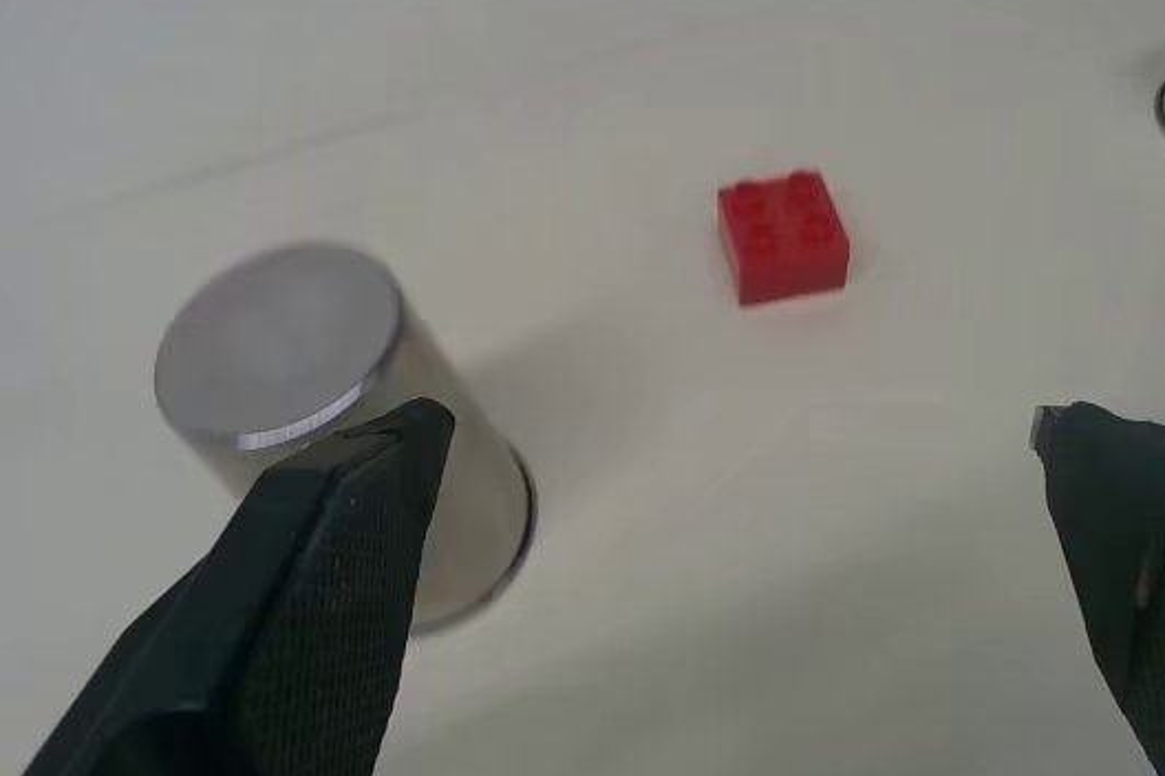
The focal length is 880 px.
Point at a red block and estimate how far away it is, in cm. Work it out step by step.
Pixel: (784, 234)
Edge pixels: (725, 247), (840, 226)
Apparent size = √((840 - 725)² + (247 - 226)²) = 117 px
Real size ≈ 3.2 cm
Distance = focal length · real size / apparent size = 880 · 3.2 / 117 = 24.1 cm
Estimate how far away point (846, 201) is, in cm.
26.7
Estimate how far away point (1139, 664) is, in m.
0.079
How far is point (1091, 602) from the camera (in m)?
0.089
